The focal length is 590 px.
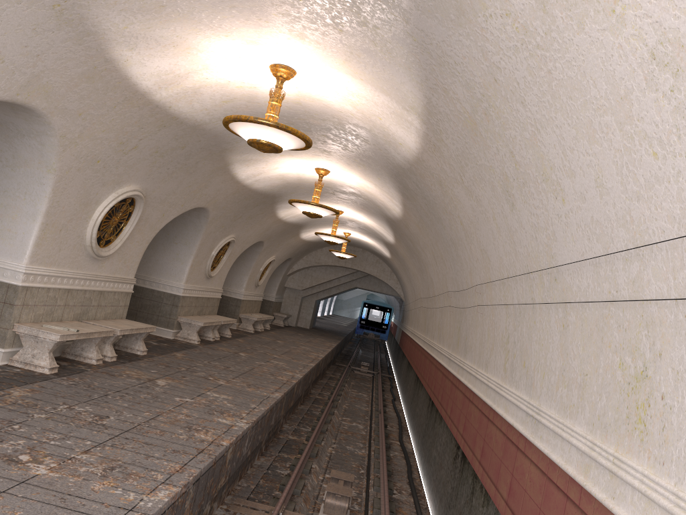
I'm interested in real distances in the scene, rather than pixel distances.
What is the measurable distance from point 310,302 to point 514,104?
24696 millimetres

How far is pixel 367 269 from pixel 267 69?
63.0 ft

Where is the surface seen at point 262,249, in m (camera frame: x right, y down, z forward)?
(-2.52, -0.24, 18.74)

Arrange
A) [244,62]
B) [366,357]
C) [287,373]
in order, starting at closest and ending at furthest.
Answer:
[244,62] < [287,373] < [366,357]

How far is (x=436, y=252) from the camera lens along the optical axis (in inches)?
398

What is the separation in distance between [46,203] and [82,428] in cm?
310

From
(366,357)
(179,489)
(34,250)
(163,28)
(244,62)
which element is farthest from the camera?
(366,357)

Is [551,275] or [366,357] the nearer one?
[551,275]

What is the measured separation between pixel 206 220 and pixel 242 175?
180cm

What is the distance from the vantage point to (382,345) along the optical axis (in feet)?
150

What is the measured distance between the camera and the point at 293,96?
7.44 metres

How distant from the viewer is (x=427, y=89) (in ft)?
16.5

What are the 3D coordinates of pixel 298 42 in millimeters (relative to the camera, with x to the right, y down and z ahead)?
(-433, -2087, 5775)

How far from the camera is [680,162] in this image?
224cm

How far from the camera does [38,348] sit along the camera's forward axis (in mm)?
7309

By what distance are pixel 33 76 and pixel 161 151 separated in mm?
2996

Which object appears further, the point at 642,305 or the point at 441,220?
the point at 441,220

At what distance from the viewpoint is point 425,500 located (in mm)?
8960

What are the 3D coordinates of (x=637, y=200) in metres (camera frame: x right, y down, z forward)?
(1.31, -0.25, 2.64)

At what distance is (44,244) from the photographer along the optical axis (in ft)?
24.7

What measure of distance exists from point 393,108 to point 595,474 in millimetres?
4203

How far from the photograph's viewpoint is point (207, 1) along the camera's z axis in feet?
17.1

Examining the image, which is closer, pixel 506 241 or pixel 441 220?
pixel 506 241
